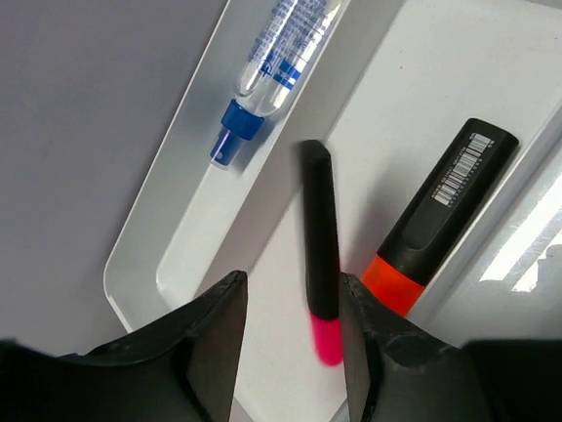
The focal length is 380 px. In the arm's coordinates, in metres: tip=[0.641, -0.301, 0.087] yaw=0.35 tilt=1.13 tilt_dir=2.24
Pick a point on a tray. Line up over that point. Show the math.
Tray: pixel (138, 235)
Where the gripper would land: (359, 284)
Offset right in the picture ≈ -0.156 m
Offset up in the picture ≈ 0.034 m
Picture right, in the arm's axes = (cos(yaw), sin(yaw)) = (cos(0.35), sin(0.35)) = (0.939, 0.343)
Picture up, in the arm's axes = (-sin(yaw), cos(yaw)) = (-0.343, 0.939)
Move = offset right × picture right + offset up × picture up = -0.156 × (0.939, 0.343) + 0.034 × (-0.343, 0.939) = (-0.158, -0.022) m
Goal = tip + move = (0.641, -0.301) + (-0.158, -0.022) = (0.483, -0.323) m
Distance to move = √((-0.158)² + (-0.022)²) = 0.160 m
Lined up before moving (within 0.02 m)? 0.160 ≥ 0.02, so no
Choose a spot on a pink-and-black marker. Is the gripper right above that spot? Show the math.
Pink-and-black marker: pixel (321, 245)
Where the gripper would land: (359, 284)
Offset right in the picture ≈ 0.026 m (measured parallel to the ground, though from here the point appears left of the landing spot)
Offset up in the picture ≈ 0.010 m
Picture right, in the arm's axes = (cos(yaw), sin(yaw)) = (cos(0.35), sin(0.35)) = (0.939, 0.343)
Picture up, in the arm's axes = (-sin(yaw), cos(yaw)) = (-0.343, 0.939)
Move = offset right × picture right + offset up × picture up = 0.026 × (0.939, 0.343) + 0.010 × (-0.343, 0.939) = (0.021, 0.018) m
Goal = tip + move = (0.641, -0.301) + (0.021, 0.018) = (0.662, -0.283) m
Distance to move = √(0.021² + 0.018²) = 0.028 m
Lined up (within 0.02 m)? 0.028 ≥ 0.02, so no
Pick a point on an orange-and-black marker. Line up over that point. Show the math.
Orange-and-black marker: pixel (439, 216)
Where the gripper would land: (359, 284)
Offset right in the picture ≈ 0.046 m
Offset up in the picture ≈ 0.028 m
Picture right, in the arm's axes = (cos(yaw), sin(yaw)) = (cos(0.35), sin(0.35)) = (0.939, 0.343)
Picture up, in the arm's axes = (-sin(yaw), cos(yaw)) = (-0.343, 0.939)
Move = offset right × picture right + offset up × picture up = 0.046 × (0.939, 0.343) + 0.028 × (-0.343, 0.939) = (0.034, 0.042) m
Goal = tip + move = (0.641, -0.301) + (0.034, 0.042) = (0.675, -0.259) m
Distance to move = √(0.034² + 0.042²) = 0.054 m
Lined up before moving (within 0.02 m)? 0.054 ≥ 0.02, so no
